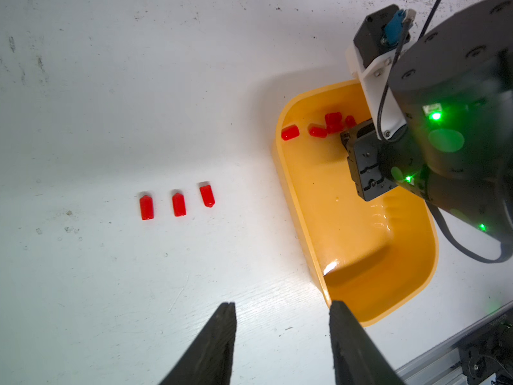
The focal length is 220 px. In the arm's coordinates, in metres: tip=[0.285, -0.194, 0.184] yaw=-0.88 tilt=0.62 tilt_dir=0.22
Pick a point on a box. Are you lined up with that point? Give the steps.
Box: pixel (363, 250)
Spot straight below the gripper: (240, 245)
Error right in the picture ≈ 0.173 m
Error up in the picture ≈ -0.014 m
Picture right, in the arm's axes = (cos(yaw), sin(yaw)) = (cos(-0.88), sin(-0.88)) = (0.637, -0.771)
Picture up, in the arm's axes = (-sin(yaw), cos(yaw)) = (0.771, 0.637)
Move = error right × picture right + error up × picture up = 0.173 × (0.637, -0.771) + (-0.014) × (0.771, 0.637) = (0.099, -0.142) m
New position = tip + move = (0.285, -0.194) + (0.099, -0.142) = (0.384, -0.336) m
Distance to move = √(0.099² + (-0.142)²) = 0.173 m
Lined up (within 0.02 m)? 0.173 ≥ 0.02, so no
